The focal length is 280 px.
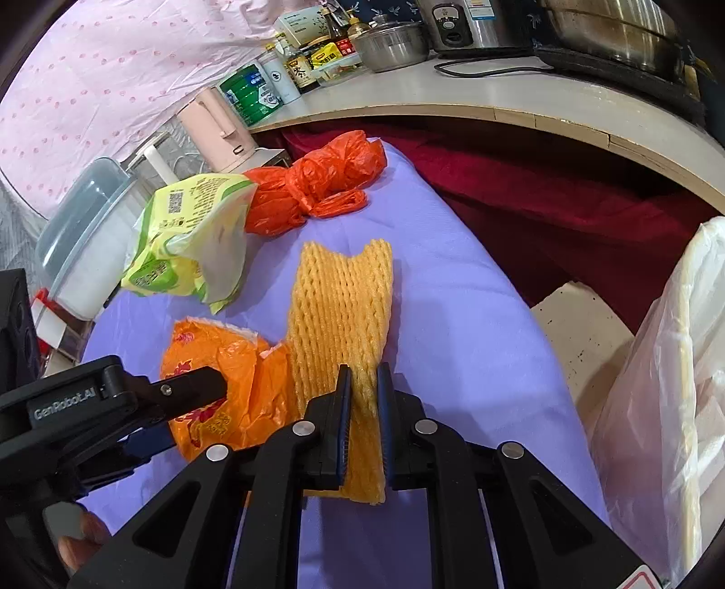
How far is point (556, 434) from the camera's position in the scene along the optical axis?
9.3cm

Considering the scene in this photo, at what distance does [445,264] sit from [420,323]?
0.139 feet

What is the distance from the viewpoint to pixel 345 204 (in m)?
0.225

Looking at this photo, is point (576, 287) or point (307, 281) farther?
point (576, 287)

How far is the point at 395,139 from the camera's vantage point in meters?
0.406

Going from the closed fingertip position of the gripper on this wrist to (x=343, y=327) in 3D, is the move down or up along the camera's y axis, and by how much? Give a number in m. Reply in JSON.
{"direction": "up", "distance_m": 0.025}

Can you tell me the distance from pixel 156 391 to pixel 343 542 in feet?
0.352

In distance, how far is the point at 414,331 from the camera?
0.483ft

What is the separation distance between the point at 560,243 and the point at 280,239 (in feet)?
1.200

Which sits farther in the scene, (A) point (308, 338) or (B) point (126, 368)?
(B) point (126, 368)

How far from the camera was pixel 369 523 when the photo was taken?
9.8cm

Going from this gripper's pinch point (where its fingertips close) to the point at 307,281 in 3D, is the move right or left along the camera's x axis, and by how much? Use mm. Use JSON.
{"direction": "left", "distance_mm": 32}

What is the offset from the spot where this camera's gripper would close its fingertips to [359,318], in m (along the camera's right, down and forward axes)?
(-0.004, -0.030, 0.007)

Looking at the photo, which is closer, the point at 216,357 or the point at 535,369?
the point at 535,369

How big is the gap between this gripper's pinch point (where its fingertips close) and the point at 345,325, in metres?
0.030

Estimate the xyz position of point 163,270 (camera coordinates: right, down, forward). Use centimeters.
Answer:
(-16.3, -2.8, 18.5)

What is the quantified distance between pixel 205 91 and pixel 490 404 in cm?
76.2

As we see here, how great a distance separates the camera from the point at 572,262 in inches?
13.06

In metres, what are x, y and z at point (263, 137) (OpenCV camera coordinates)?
(-0.293, -0.481, 0.670)

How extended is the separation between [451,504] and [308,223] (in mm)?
236

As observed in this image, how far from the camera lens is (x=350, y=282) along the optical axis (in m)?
0.152

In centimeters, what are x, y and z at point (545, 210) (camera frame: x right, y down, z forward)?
(22.1, -11.6, 27.7)

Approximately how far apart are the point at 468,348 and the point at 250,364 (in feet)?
0.351

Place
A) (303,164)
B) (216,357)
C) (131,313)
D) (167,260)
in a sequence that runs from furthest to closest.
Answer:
(131,313) → (303,164) → (167,260) → (216,357)

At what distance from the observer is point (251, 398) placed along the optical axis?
117 mm

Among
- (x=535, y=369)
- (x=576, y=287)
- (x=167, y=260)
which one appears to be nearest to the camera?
(x=535, y=369)

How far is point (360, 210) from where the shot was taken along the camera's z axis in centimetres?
22.5
